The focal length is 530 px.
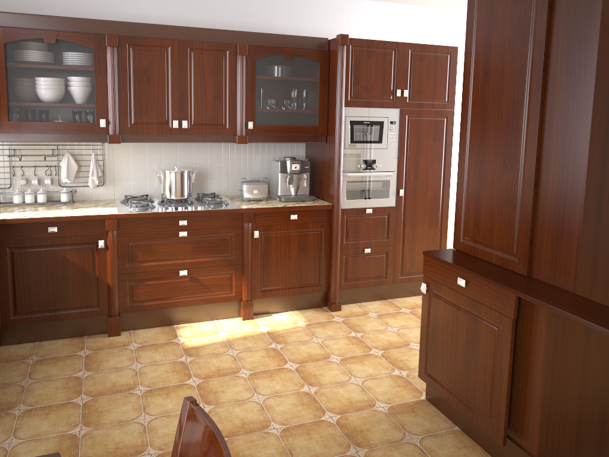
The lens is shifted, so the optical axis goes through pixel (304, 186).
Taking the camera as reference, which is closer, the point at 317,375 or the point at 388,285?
the point at 317,375

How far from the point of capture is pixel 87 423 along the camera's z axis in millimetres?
2466

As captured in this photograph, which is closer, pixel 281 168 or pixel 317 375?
pixel 317 375

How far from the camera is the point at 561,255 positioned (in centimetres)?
208

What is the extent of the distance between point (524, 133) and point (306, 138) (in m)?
1.95

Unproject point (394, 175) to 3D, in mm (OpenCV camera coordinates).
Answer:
(704, -87, 4107)

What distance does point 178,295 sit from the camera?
11.8ft

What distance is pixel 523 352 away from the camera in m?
2.11

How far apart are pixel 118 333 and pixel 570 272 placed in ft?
8.94

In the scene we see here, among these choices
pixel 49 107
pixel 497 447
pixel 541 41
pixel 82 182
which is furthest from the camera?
pixel 82 182

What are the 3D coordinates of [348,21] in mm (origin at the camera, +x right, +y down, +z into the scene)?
(367, -1382, 4415)

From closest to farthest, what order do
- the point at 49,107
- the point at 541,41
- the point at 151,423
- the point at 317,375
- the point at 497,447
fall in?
the point at 541,41 < the point at 497,447 < the point at 151,423 < the point at 317,375 < the point at 49,107

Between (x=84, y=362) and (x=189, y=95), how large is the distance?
1794 mm

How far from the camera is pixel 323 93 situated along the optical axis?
154 inches

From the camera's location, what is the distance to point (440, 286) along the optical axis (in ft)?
8.23

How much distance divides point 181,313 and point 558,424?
243 cm

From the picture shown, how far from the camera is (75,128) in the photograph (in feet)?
11.0

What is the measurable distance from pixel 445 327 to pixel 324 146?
1.91m

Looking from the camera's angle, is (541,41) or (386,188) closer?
(541,41)

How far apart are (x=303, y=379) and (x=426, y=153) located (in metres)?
2.07

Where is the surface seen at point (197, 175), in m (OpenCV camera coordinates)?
(-0.84, -0.09, 4.12)

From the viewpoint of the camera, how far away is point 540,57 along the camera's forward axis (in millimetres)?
2119

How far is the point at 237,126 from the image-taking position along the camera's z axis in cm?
371
